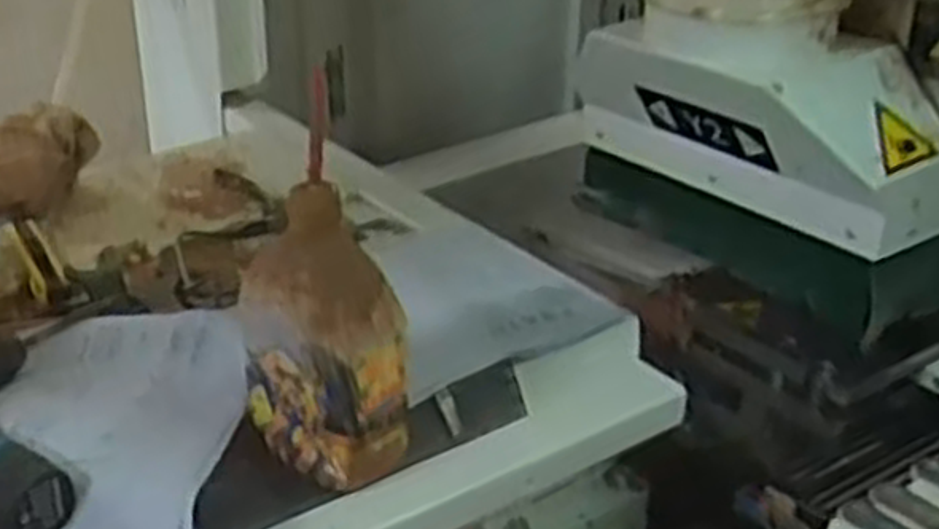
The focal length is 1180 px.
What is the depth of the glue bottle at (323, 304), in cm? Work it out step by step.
Edges: (315, 70), (360, 488)
Real span ≈ 26.6 cm
Span in the image = √((360 − 315)² + (488 − 70)²) = 420 px
Depth = focal length × real span / span in the image = 1180 × 26.6 / 420 = 74.7 cm
